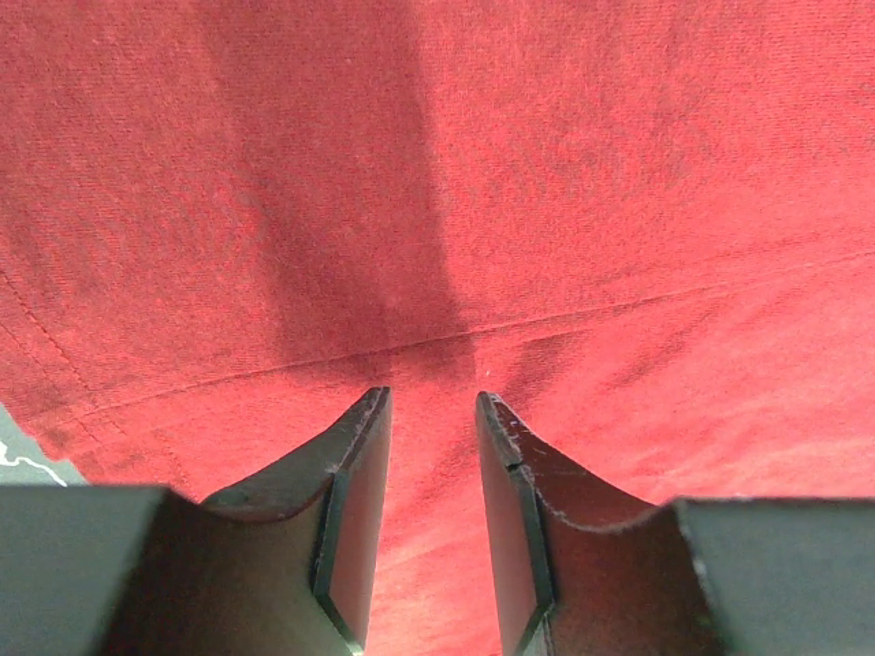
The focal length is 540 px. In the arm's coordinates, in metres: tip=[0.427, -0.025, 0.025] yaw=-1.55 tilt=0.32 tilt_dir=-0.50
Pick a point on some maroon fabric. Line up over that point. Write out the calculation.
Maroon fabric: at (594, 212)
Going straight down, the gripper lands at: (427, 378)
Error right in the picture ≈ 0.042 m
Error up in the picture ≈ 0.051 m
Picture right, in the arm's axes = (cos(yaw), sin(yaw)) = (cos(-1.55), sin(-1.55)) = (0.021, -1.000)
Picture up, in the arm's axes = (-sin(yaw), cos(yaw)) = (1.000, 0.021)
Move = error right · picture right + error up · picture up = 0.042 · (0.021, -1.000) + 0.051 · (1.000, 0.021) = (0.052, -0.041) m
New position = tip + move = (0.427, -0.025) + (0.052, -0.041) = (0.479, -0.066) m
Distance to move = √(0.052² + (-0.041)²) = 0.066 m
Lined up to begin with (within 0.02 m)? 0.066 ≥ 0.02, so no
